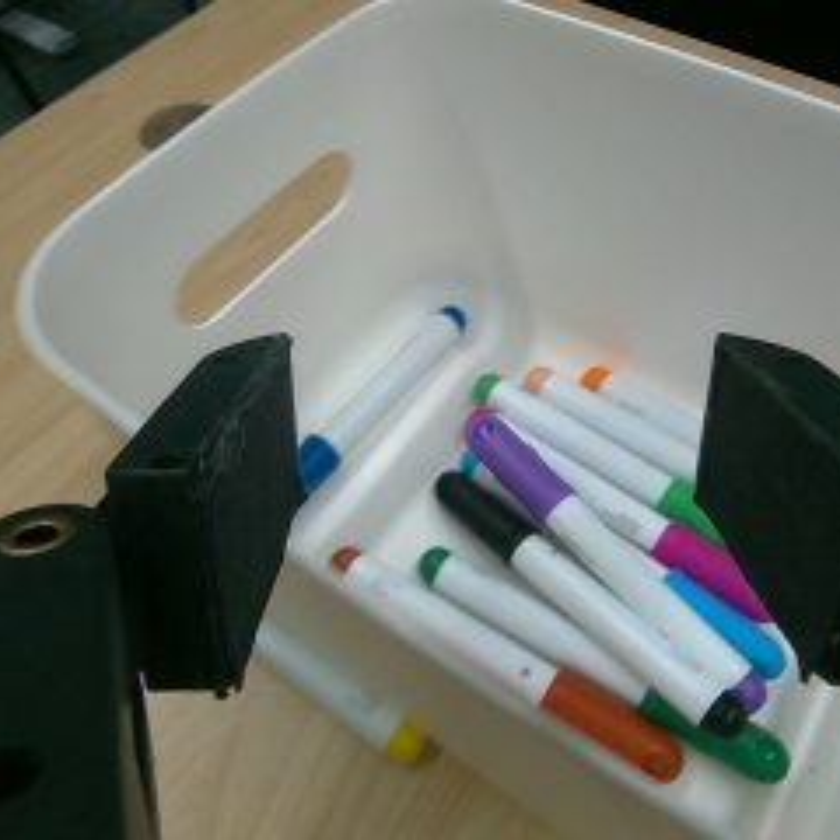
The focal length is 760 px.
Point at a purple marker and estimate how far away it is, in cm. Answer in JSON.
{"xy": [547, 498], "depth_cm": 27.5}
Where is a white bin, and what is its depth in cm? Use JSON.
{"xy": [603, 194], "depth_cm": 26.7}
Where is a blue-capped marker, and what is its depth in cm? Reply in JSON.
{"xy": [337, 439], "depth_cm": 30.2}
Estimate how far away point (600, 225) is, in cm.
27.7
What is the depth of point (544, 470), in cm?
28.0
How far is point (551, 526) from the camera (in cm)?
27.5
